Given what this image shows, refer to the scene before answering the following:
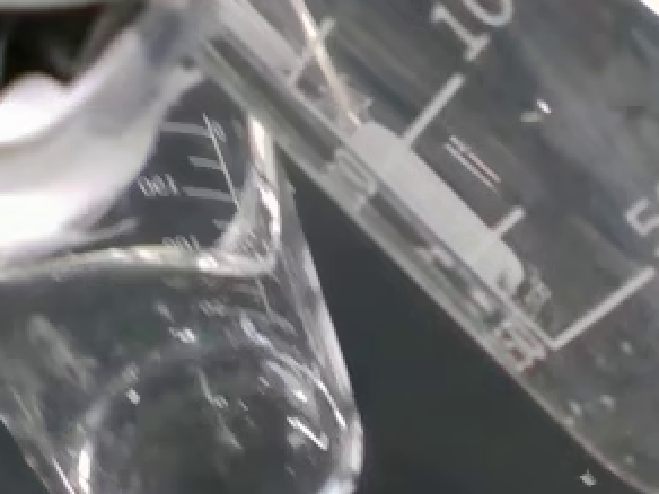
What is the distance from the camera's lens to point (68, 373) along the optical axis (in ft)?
0.803

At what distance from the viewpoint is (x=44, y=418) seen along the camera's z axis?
0.250 metres

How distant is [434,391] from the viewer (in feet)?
1.006

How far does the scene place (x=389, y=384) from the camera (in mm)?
310

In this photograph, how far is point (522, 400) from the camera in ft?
0.985

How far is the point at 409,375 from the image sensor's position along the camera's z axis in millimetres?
311

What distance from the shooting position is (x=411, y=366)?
0.313m
